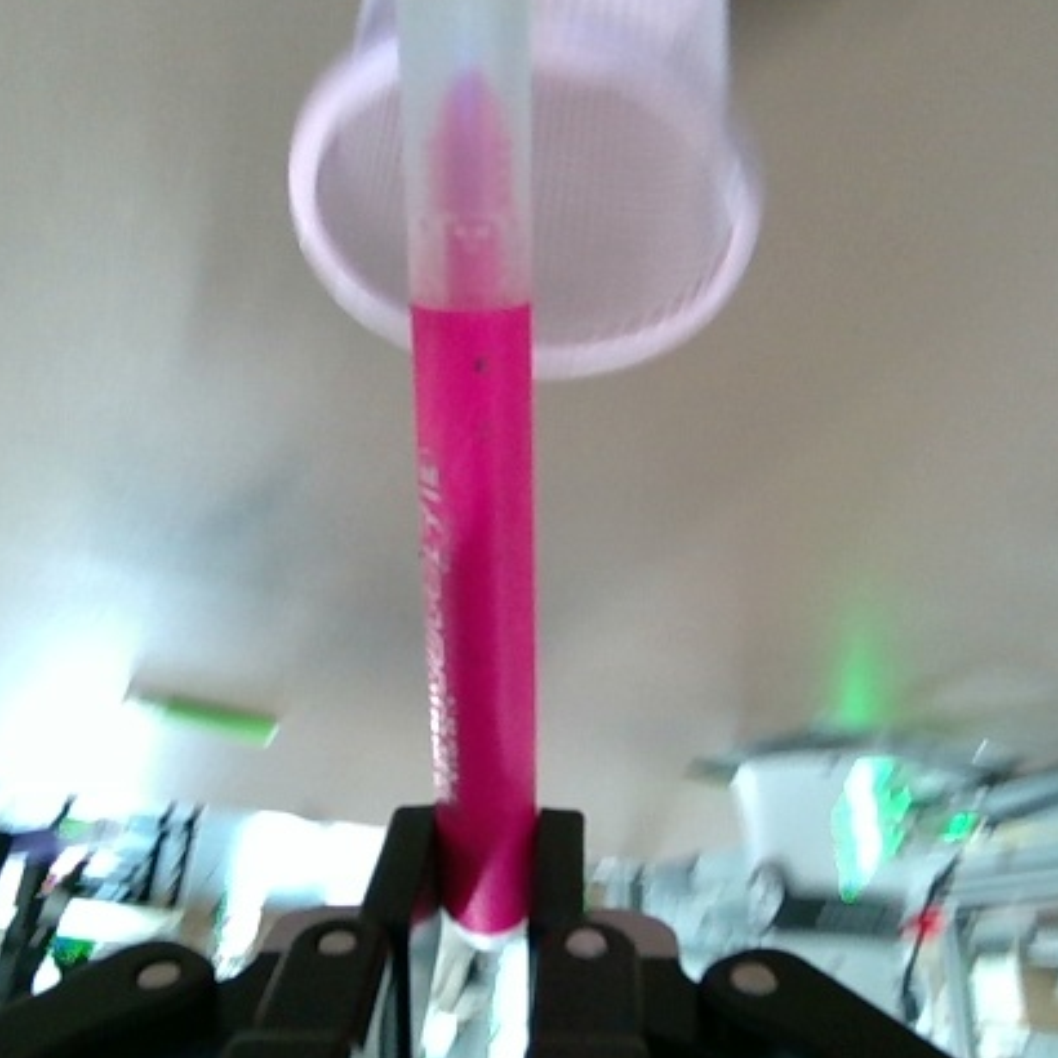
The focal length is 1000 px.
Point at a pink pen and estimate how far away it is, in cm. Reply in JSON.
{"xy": [463, 32], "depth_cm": 10.9}
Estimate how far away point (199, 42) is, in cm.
27.6
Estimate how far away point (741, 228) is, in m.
0.18
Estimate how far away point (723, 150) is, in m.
0.17
